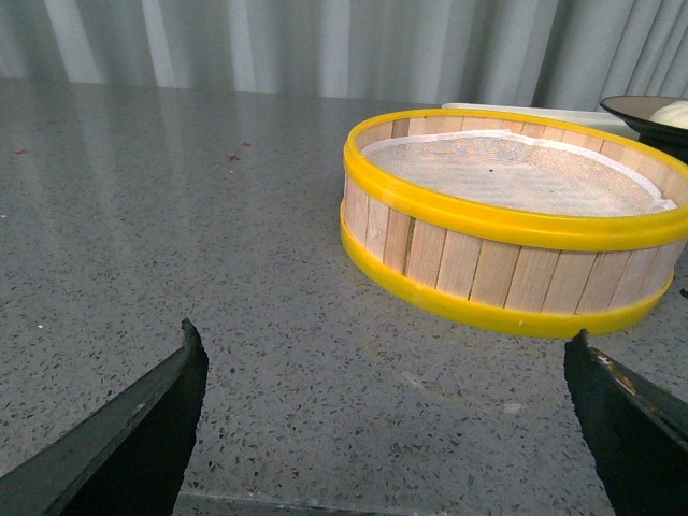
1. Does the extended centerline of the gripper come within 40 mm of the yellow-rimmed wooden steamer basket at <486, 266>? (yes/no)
no
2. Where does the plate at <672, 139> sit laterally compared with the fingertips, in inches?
10.0 in right
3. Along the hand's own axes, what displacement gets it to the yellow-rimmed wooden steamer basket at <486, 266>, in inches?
2.4 in right; 1.4 in down; 4.1 in forward
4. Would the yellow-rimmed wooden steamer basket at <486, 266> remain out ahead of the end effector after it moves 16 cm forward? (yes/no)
no
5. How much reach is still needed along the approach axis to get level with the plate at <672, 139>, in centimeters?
~26.5 cm
